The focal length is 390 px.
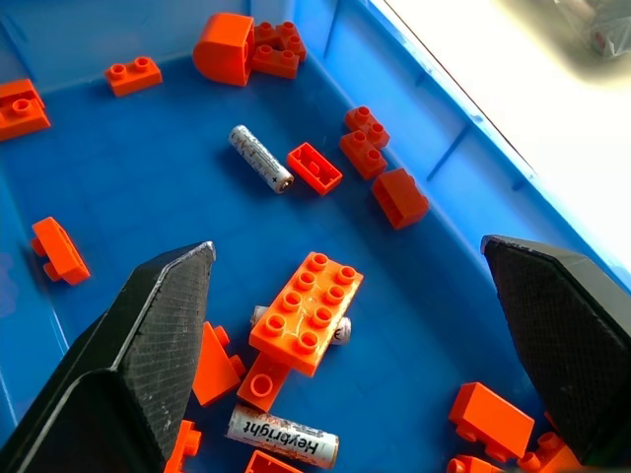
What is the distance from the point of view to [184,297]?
0.080 m

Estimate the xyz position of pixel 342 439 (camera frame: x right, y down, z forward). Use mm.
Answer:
(13, 83, 158)

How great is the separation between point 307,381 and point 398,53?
0.564 feet

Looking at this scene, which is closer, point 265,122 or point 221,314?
point 221,314

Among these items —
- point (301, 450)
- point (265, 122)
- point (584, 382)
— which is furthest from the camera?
point (265, 122)

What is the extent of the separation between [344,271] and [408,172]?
3.21 inches

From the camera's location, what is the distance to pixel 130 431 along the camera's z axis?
0.199 ft

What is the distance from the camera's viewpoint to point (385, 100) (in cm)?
22.5

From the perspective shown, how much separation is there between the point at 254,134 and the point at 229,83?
0.046 metres

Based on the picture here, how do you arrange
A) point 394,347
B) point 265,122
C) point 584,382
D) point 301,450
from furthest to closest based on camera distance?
point 265,122, point 394,347, point 301,450, point 584,382

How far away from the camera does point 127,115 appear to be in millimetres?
225

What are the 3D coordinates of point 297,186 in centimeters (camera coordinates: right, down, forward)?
(-0.8, -2.8, 21.9)

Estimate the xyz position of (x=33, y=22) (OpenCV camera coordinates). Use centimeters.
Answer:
(-14.4, -11.1, 19.9)

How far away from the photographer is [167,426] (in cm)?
6.7

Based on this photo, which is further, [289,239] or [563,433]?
[289,239]

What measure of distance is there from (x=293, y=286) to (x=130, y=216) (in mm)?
91

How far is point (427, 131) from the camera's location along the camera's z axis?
20.9 cm

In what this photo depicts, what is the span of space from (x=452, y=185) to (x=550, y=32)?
24.5 cm

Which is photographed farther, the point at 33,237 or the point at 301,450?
the point at 33,237

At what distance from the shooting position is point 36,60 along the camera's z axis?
0.212 metres

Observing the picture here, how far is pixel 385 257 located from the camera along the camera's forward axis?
0.203 metres

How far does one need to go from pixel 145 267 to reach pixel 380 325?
0.432ft

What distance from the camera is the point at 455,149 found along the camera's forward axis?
0.199 metres
